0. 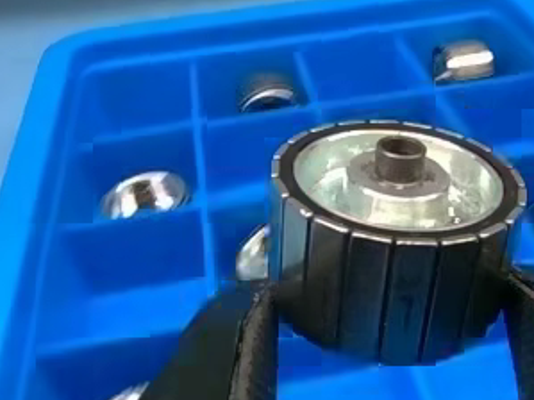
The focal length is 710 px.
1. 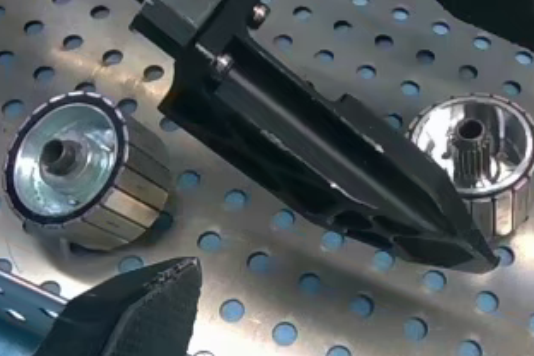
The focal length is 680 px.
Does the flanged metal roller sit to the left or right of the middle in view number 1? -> Left
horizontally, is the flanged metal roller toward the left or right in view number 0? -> Right
